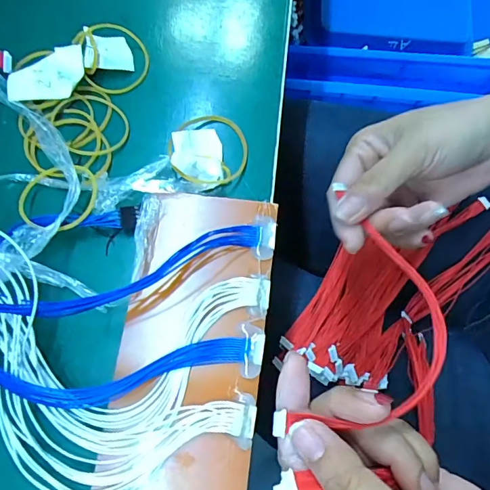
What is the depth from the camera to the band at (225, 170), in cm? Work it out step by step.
Edge pixels: (167, 150), (248, 150)
Real size parallel to the image plane ≈ 4.8 cm
Size in pixels = 248 - 167 = 81 px
Focal length ≈ 440 px
Depth = focal length · real size / size in pixels = 440 · 4.8 / 81 = 26.1 cm
